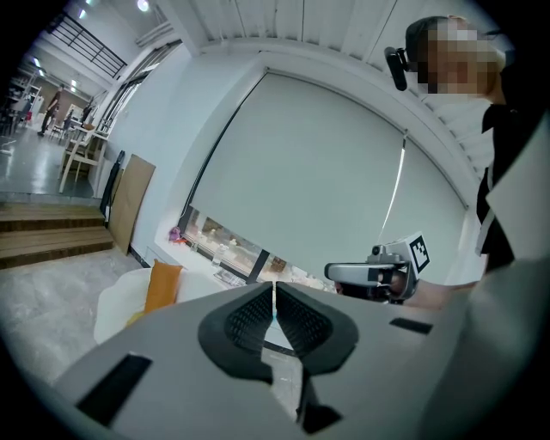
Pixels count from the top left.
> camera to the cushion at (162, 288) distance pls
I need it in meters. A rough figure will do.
0.59 m
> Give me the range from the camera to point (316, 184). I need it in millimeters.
1039 mm
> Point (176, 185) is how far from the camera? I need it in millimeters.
972 mm
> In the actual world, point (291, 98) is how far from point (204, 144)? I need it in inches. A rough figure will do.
40 in
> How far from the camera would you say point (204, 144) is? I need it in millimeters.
1037 mm
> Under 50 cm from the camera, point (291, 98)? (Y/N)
N
